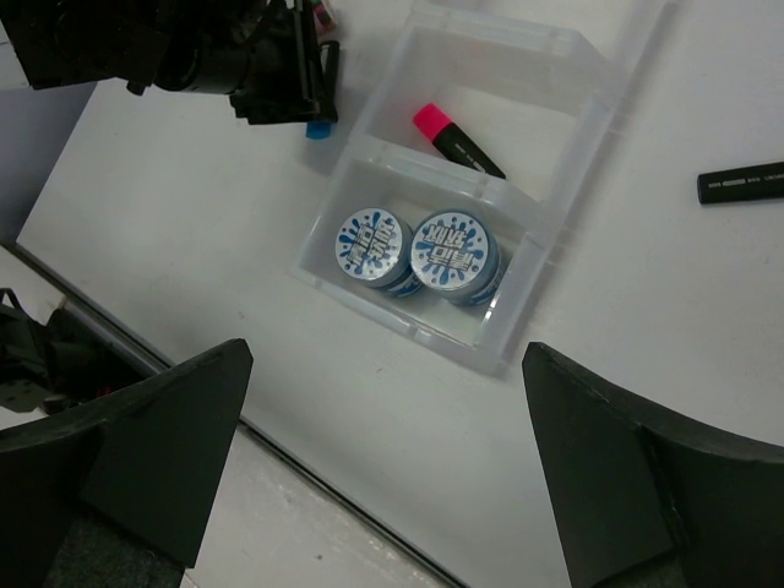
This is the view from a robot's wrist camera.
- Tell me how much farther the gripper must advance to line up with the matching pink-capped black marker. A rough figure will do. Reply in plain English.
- 30 cm in the pointing direction.
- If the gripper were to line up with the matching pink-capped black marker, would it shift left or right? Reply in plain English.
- I'd say right.
